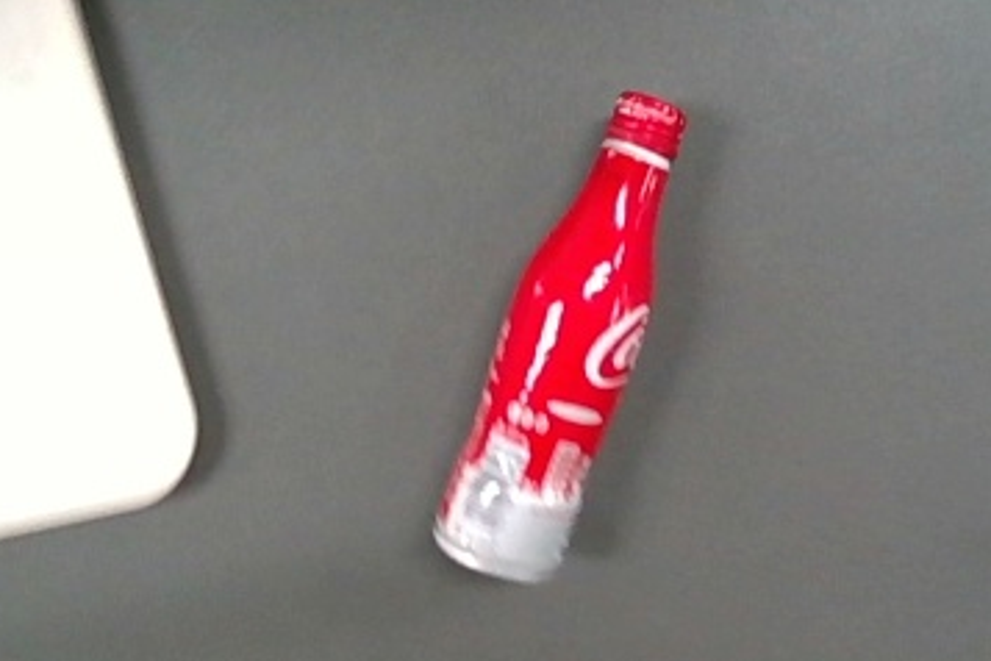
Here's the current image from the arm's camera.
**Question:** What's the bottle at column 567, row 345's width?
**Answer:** ~1.9 in

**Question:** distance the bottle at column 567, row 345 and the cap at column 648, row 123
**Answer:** ~3.4 in

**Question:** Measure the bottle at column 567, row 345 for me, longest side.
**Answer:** ~7.3 in

